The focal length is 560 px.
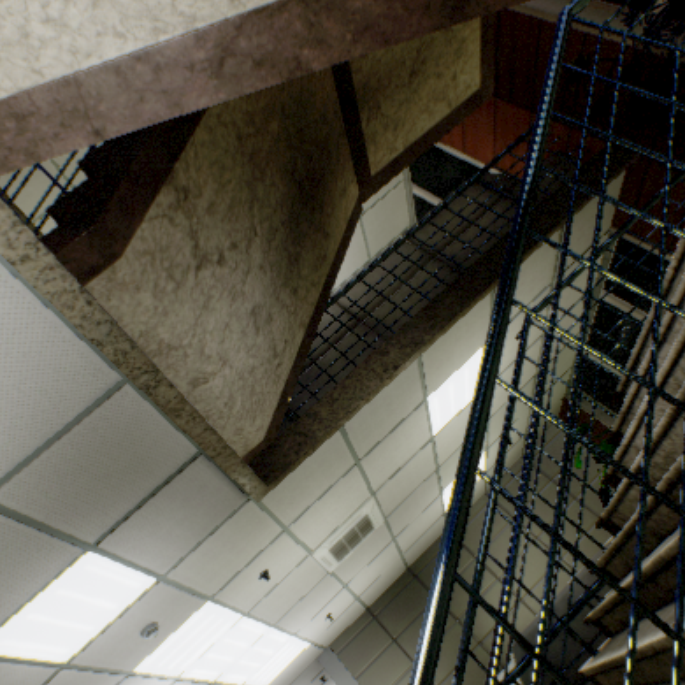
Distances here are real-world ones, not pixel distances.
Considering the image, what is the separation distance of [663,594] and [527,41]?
551 cm

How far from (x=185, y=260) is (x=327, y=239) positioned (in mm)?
2277

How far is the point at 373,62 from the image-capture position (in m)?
5.46

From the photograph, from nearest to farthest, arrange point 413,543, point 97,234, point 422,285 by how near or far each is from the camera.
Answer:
point 97,234
point 422,285
point 413,543

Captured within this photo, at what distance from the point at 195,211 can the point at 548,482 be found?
28.8ft

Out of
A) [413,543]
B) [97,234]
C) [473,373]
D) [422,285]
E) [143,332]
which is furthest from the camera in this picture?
[413,543]

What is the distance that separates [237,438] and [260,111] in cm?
240

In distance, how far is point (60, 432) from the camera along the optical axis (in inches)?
117

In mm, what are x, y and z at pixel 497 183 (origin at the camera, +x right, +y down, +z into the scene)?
(1686, -1693, 6479)

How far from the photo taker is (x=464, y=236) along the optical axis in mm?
6167

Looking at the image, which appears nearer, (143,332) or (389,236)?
(143,332)

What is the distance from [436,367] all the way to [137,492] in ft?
10.5

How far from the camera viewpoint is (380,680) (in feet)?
28.8

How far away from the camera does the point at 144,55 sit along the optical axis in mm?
1788

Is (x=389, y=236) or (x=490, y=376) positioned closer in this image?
(x=490, y=376)

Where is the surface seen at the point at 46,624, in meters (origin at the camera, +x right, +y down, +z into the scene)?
(-2.12, 2.02, 3.73)

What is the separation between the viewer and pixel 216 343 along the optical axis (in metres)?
3.86

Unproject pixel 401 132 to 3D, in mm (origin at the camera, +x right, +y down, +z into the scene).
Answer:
(599, -2146, 6209)

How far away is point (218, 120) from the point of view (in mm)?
3614

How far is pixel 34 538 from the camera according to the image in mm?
3220

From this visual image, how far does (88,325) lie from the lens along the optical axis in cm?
264

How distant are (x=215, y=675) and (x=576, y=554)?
6.42 m

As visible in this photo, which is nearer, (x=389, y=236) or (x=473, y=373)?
(x=473, y=373)
